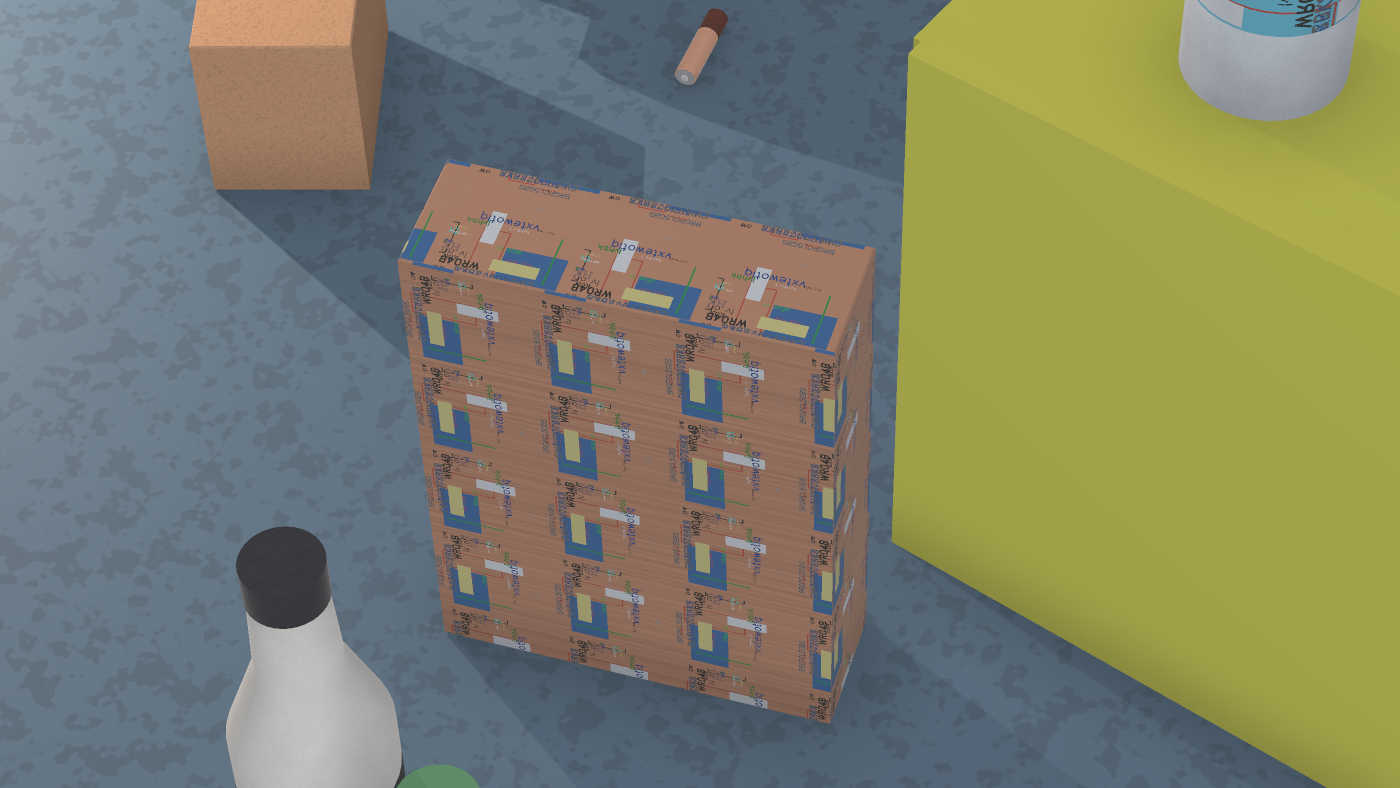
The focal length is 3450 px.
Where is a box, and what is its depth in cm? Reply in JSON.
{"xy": [644, 434], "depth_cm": 127.4}
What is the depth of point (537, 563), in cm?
135.5
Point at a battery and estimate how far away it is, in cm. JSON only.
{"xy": [701, 46], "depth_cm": 161.9}
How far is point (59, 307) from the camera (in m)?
1.533
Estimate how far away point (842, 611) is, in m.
1.345
